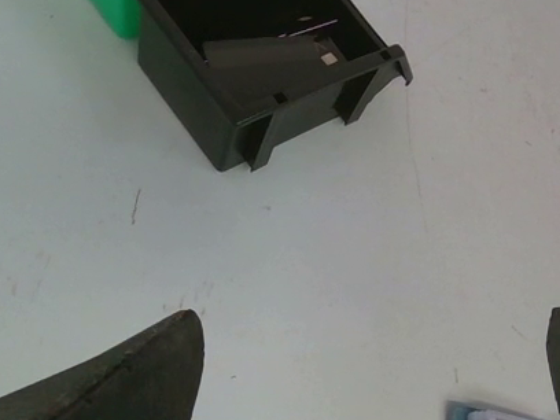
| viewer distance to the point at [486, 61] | 0.539 m |
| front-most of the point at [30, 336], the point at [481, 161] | The point at [30, 336] |
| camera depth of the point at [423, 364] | 0.387 m |
